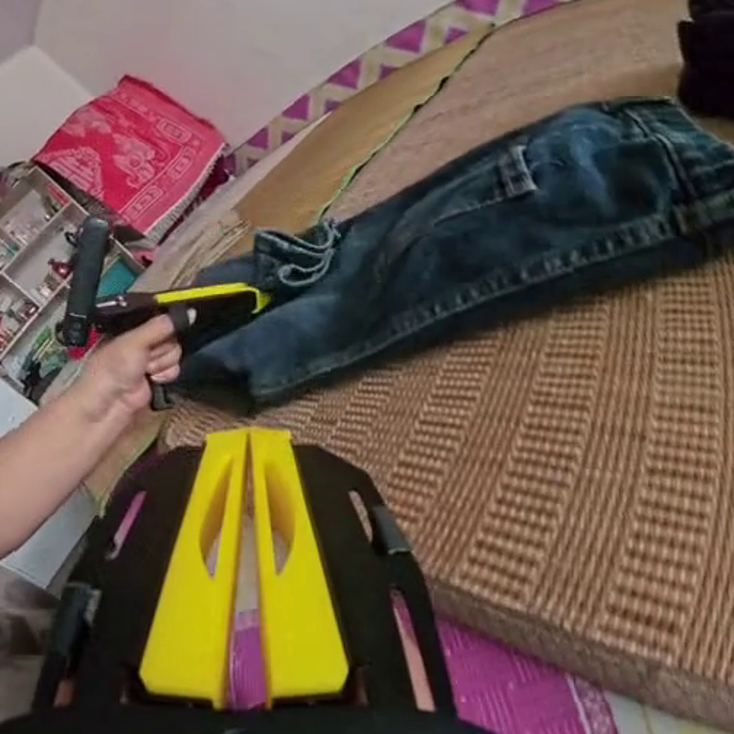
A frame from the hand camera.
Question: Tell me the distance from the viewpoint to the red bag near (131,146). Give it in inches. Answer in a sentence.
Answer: From where the picture was taken, the red bag near (131,146) is about 108.8 inches away.

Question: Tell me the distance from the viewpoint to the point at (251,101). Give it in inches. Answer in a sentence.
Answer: From where the picture was taken, the point at (251,101) is about 108.4 inches away.

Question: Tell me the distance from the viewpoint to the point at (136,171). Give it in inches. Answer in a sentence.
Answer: From where the picture was taken, the point at (136,171) is about 109.7 inches away.

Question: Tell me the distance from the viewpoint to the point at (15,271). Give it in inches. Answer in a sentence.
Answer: From where the picture was taken, the point at (15,271) is about 100.8 inches away.

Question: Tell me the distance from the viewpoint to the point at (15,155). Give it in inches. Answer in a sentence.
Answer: From where the picture was taken, the point at (15,155) is about 100.7 inches away.

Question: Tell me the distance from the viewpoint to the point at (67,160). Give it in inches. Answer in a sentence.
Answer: From where the picture was taken, the point at (67,160) is about 98.4 inches away.

